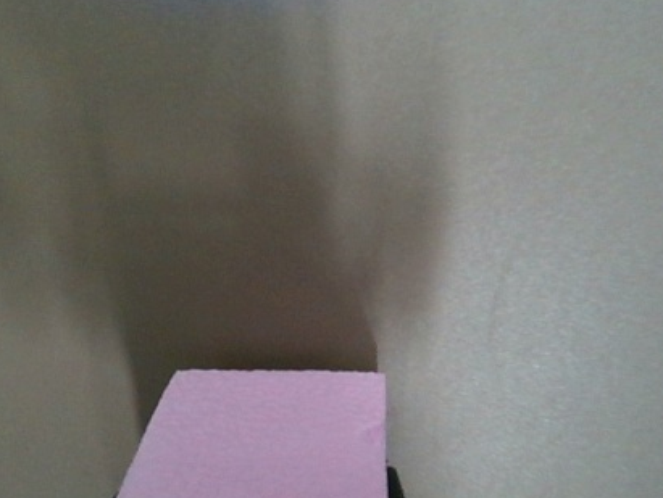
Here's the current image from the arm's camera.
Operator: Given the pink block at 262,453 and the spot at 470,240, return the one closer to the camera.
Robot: The pink block at 262,453.
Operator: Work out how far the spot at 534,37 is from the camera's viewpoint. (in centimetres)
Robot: About 15.2 cm.
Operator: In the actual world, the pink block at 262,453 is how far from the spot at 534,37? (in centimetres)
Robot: About 11.5 cm.
